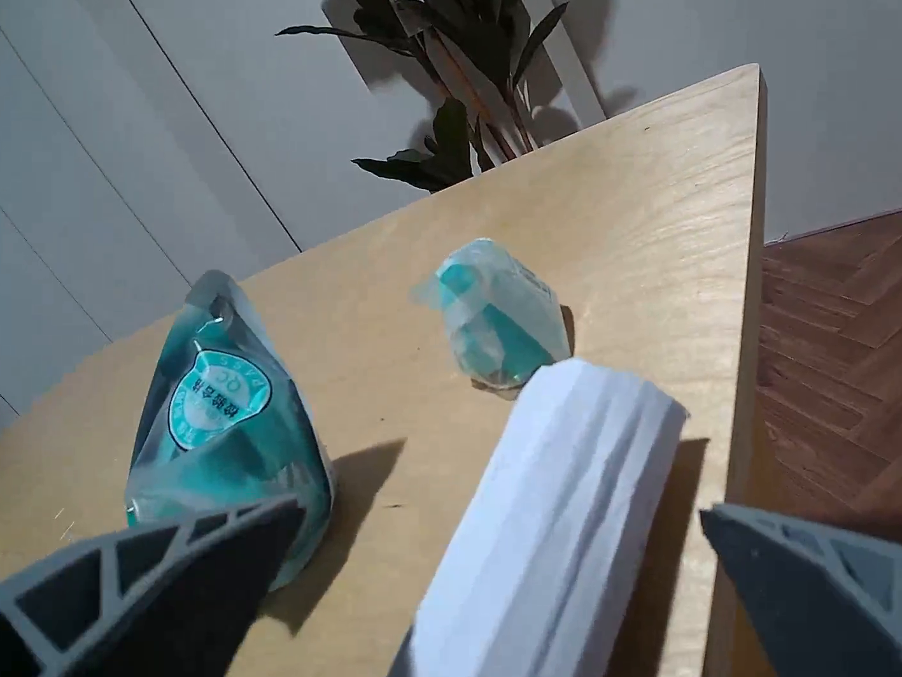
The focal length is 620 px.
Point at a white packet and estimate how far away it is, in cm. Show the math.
Position in the image: (544, 575)
Edges: (461, 520), (630, 599)
Span in the image = √((630 − 461)² + (599 − 520)²) = 187 px
Real span ≈ 4.1 cm
Depth = focal length × real span / span in the image = 620 × 4.1 / 187 = 13.6 cm
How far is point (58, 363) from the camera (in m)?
1.914
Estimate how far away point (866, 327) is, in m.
1.236
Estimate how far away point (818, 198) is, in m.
1.568
